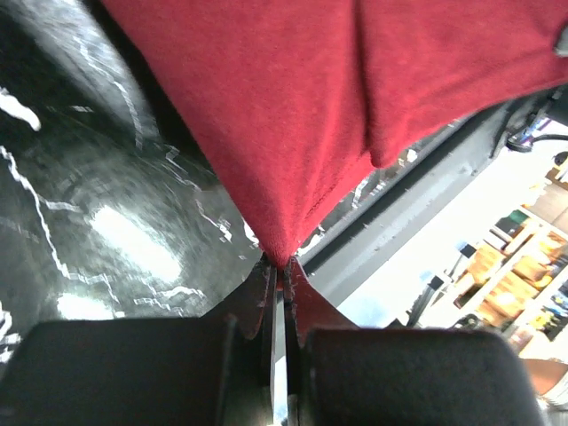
The estimated depth of point (123,201) from the camera is 125 millimetres.
The estimated depth of point (174,398) from the camera is 30 millimetres.
The estimated depth of point (280,232) from the camera is 139 millimetres.
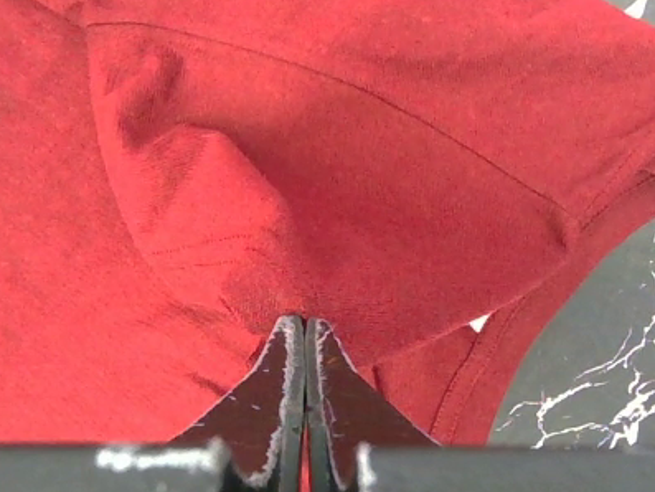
The estimated depth of point (327,195) from the camera is 263 millimetres.
The estimated depth of point (174,329) from the camera is 280 millimetres.
The estimated depth of point (329,233) from the camera is 250 millimetres.
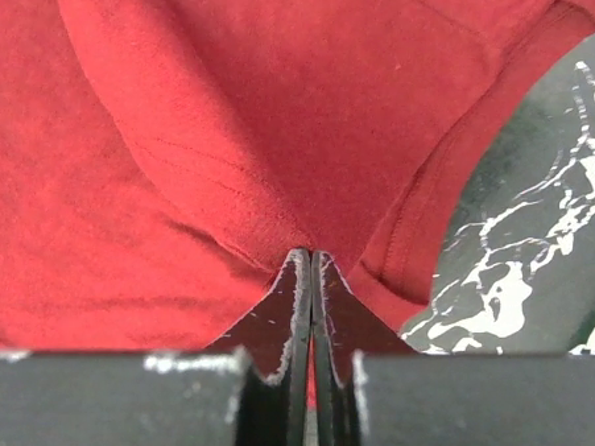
The estimated depth of point (219,217) from the camera is 208 millimetres.
The estimated depth of point (565,136) from the camera is 251 millimetres.
The estimated depth of point (594,128) from the camera is 250 millimetres.
